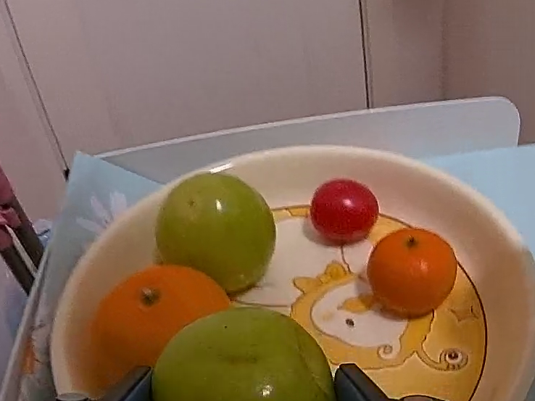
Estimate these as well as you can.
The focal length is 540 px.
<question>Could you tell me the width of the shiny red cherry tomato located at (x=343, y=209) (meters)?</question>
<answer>0.034 m</answer>
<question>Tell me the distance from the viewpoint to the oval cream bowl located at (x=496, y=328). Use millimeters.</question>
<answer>201 mm</answer>
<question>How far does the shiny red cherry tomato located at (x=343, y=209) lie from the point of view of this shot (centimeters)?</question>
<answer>25.2 cm</answer>
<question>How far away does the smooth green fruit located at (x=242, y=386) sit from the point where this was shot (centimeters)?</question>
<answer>12.5 cm</answer>
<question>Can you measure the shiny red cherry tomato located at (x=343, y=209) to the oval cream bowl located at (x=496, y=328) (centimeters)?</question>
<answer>9.1 cm</answer>
